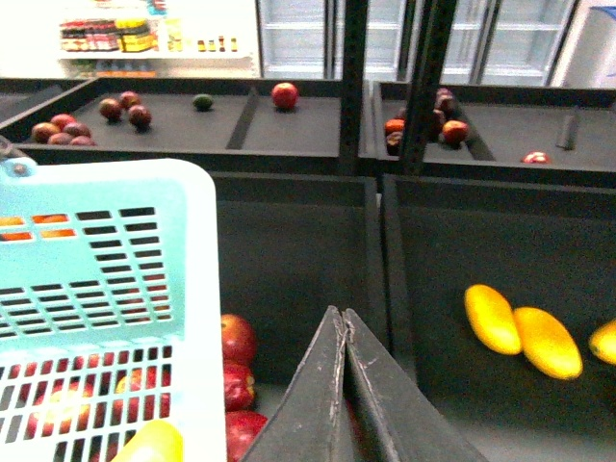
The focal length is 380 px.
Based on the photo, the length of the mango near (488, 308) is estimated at 4.5 in.
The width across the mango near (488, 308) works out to 2.5 in.
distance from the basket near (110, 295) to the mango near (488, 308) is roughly 20.8 in
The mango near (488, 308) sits 23.4 in from the camera.
